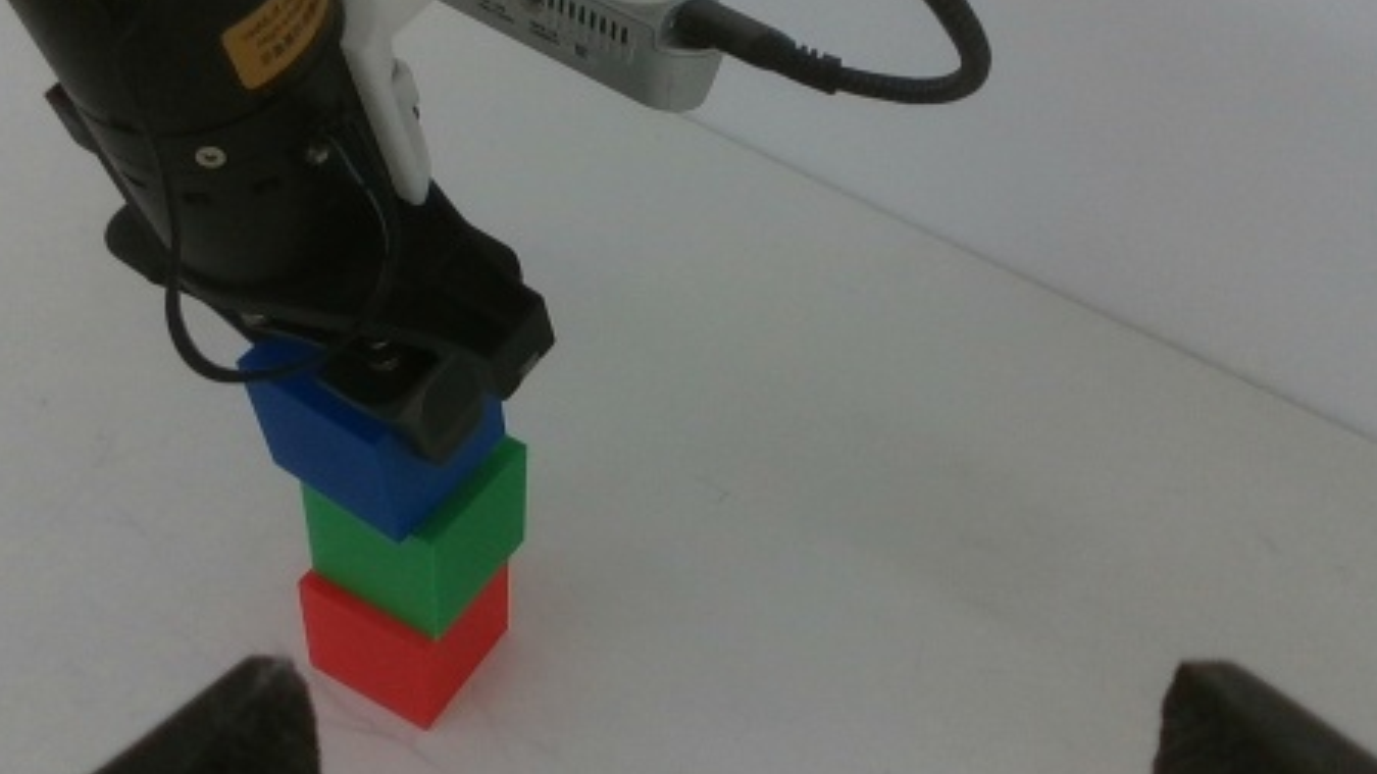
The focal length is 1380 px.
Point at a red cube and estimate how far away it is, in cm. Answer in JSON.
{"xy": [402, 650], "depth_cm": 46.2}
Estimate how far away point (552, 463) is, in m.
0.584
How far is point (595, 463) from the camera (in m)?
0.586
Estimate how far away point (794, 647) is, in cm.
53.4
